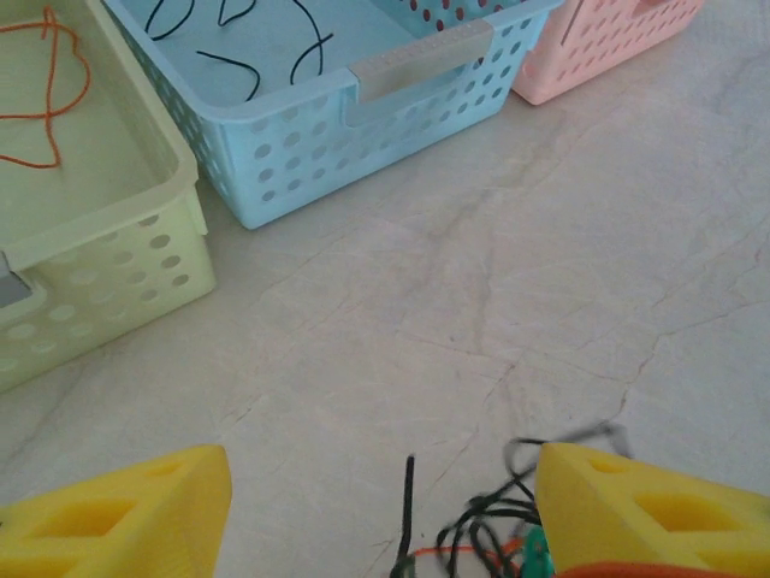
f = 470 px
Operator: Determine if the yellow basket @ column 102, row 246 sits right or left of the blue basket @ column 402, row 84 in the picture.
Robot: left
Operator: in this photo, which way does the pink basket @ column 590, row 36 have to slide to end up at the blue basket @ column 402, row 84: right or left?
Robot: left
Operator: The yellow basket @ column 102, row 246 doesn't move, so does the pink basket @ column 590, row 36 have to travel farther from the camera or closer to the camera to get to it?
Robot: closer
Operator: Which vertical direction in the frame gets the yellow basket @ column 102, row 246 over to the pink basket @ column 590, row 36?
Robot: up
